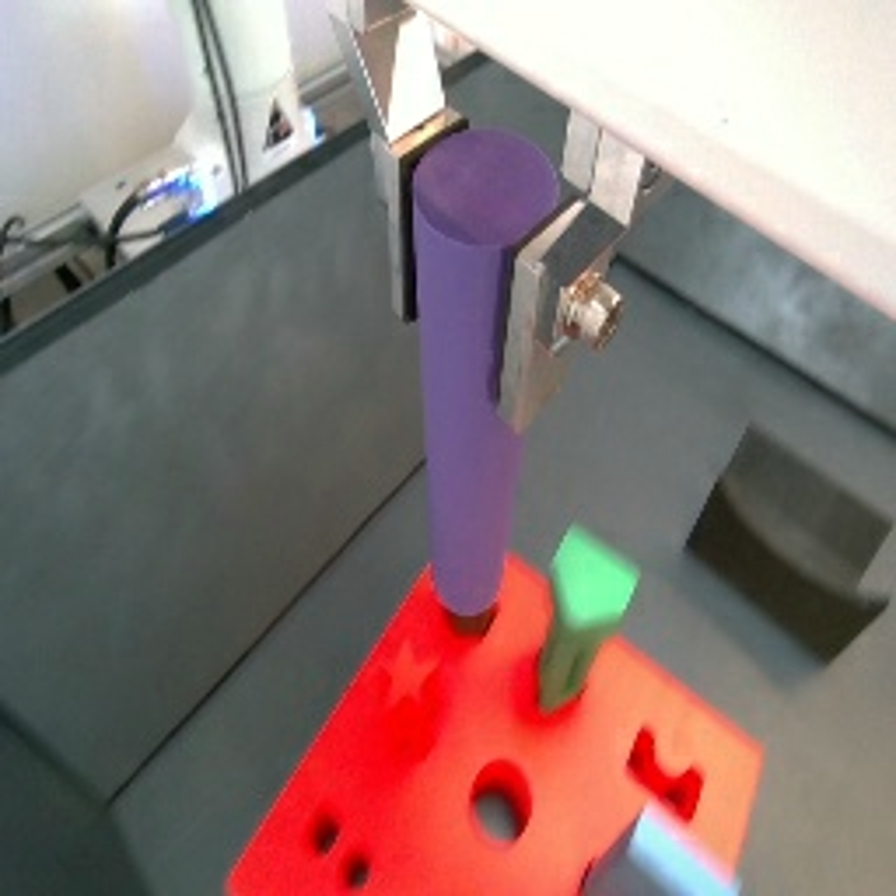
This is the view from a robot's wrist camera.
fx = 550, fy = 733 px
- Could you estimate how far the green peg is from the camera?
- 27.9 cm
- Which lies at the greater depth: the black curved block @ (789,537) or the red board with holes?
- the black curved block
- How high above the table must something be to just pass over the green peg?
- 15.1 cm
